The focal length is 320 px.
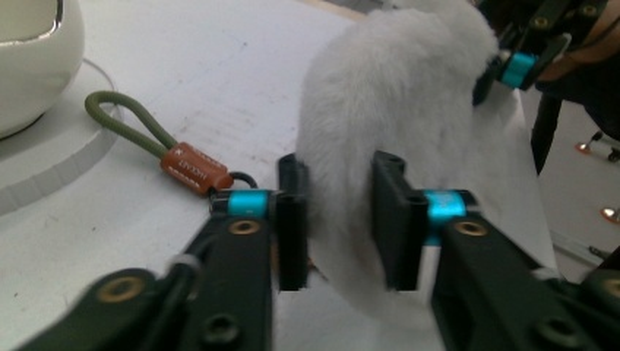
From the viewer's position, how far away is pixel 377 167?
98 mm

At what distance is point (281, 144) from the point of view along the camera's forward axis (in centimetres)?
23.7

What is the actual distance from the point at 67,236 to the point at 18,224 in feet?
0.078

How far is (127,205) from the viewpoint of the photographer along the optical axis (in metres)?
0.172

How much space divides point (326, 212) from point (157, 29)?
1.064 feet

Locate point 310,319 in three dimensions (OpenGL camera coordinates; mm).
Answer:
(0, -67, -148)

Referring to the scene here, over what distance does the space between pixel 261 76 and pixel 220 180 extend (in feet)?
0.507

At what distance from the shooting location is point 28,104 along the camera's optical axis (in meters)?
0.153

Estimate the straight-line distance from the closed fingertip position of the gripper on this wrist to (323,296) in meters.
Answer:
0.069

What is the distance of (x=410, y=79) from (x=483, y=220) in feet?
0.197

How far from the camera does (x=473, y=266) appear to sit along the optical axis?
6.0cm

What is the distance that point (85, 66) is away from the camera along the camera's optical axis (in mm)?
234

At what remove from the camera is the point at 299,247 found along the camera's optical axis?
84 millimetres

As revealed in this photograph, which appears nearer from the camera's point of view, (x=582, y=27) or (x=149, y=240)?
(x=149, y=240)

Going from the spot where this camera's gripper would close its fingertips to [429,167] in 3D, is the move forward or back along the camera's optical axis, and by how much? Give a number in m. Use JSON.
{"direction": "forward", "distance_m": 0.023}

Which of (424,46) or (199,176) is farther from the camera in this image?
(199,176)

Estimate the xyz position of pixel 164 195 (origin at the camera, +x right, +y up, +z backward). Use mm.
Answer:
(-84, -11, -182)

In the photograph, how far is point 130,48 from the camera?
11.40 inches

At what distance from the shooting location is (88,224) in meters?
0.159

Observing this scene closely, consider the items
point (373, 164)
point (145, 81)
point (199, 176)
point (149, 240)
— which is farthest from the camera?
point (145, 81)

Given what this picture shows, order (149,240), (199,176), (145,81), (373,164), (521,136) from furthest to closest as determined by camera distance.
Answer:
1. (521,136)
2. (145,81)
3. (199,176)
4. (149,240)
5. (373,164)

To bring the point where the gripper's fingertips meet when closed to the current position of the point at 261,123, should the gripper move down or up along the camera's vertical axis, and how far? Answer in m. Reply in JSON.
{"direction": "up", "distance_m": 0.048}

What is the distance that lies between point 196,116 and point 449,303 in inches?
8.54

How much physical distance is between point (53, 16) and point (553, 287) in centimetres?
23.3

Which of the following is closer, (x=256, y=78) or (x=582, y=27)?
(x=582, y=27)

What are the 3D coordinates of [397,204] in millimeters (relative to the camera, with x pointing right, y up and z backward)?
(23, -7, -83)

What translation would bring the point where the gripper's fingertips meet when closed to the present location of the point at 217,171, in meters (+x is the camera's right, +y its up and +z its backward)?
(-0.064, 0.010, -0.071)
